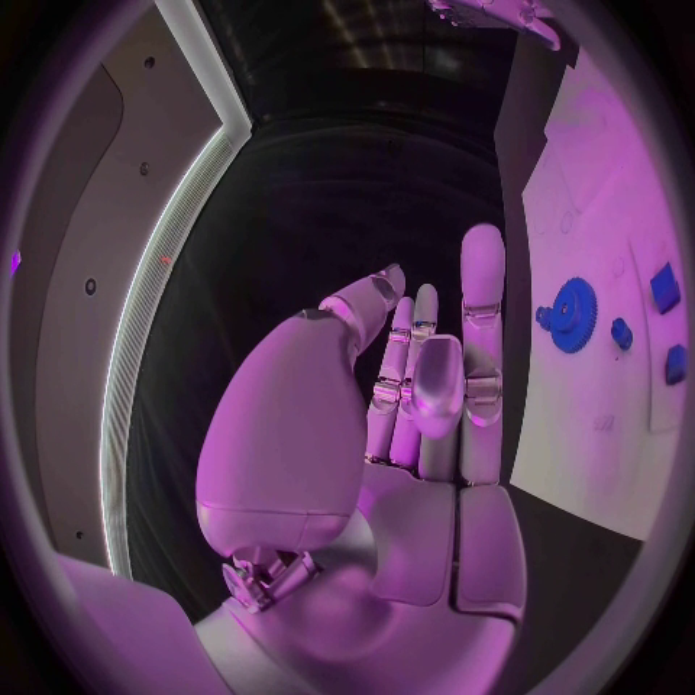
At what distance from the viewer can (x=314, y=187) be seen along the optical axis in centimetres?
81.3

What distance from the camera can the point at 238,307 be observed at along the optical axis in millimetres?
755

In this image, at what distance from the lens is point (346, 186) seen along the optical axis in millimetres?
771

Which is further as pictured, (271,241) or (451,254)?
(271,241)

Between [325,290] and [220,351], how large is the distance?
499 millimetres

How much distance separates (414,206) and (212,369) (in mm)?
1003

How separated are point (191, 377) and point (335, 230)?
843mm

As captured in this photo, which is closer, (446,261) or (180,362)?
(446,261)

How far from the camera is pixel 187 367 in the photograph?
0.767m

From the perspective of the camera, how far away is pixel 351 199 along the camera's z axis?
2.452 feet

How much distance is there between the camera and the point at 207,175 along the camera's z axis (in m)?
1.060

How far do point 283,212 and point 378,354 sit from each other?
0.710 meters

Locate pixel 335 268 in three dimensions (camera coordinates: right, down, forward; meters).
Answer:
(-0.054, -0.229, 0.688)

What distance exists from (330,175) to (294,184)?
0.648 ft

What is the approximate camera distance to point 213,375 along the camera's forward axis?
717 millimetres

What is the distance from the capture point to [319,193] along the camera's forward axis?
0.797m

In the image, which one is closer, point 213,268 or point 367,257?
point 367,257

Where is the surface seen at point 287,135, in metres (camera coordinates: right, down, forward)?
(-0.437, -1.184, 1.020)

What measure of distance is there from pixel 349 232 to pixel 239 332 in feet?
1.783

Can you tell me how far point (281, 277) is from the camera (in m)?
0.733

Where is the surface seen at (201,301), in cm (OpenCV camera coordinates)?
(-76.1, -18.8, 82.9)
